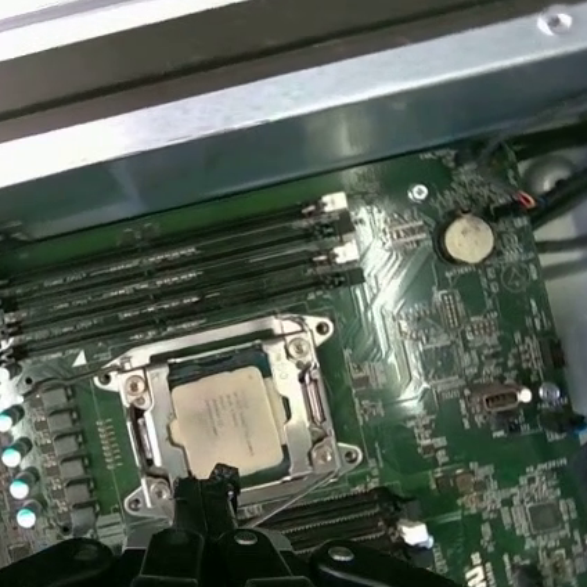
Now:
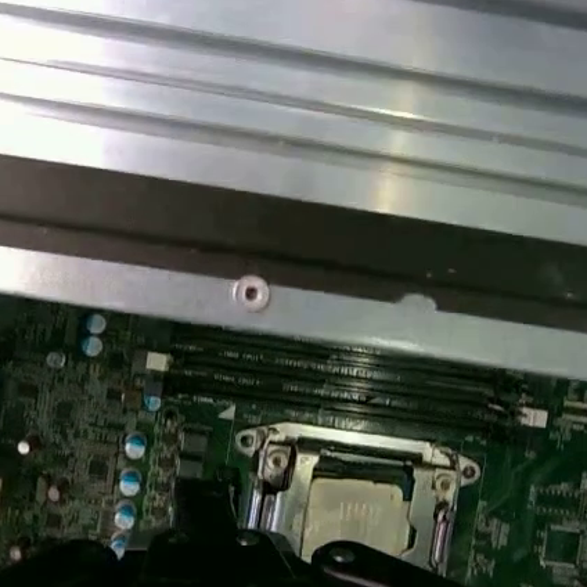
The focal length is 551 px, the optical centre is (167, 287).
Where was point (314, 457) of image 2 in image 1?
[164, 369]
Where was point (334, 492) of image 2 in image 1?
[195, 393]
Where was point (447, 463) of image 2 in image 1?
[297, 327]
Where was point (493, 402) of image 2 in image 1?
[316, 254]
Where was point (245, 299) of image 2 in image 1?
moved
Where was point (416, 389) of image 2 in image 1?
[240, 271]
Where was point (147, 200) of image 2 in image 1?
moved
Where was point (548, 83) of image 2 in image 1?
out of view
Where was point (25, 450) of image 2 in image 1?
out of view
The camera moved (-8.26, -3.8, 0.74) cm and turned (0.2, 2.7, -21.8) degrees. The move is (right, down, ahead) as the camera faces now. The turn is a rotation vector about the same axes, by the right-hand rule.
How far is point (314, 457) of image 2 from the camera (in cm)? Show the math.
Same point in image 1: (164, 369)
Lens distortion: small
Without the rotation = (164, 369) rotated by (-0.2, -2.7, 21.8) degrees = (108, 359)
Shift in x = 108 - 314 = -206 px
Pixels from centre = 108 - 167 = -59 px
Depth = (focal length × move right - pixels from centre × move ahead) / shift = (551 × (-8.26) - (-59) × 0.74) / (-206) = (-4551.26 - (-43.66)) / (-206) = -4507.6 / (-206) = 21.9 cm
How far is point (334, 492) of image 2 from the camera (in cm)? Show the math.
Same point in image 1: (195, 393)
Lens distortion: small
Without the rotation = (195, 393) rotated by (-0.2, -2.7, 21.8) degrees = (128, 393)
Shift in x = 128 - 334 = -206 px
Pixels from centre = 128 - 167 = -39 px
Depth = (focal length × move right - pixels from centre × move ahead) / shift = (551 × (-8.26) - (-39) × 0.74) / (-206) = (-4551.26 - (-28.86)) / (-206) = -4522.4 / (-206) = 22.0 cm
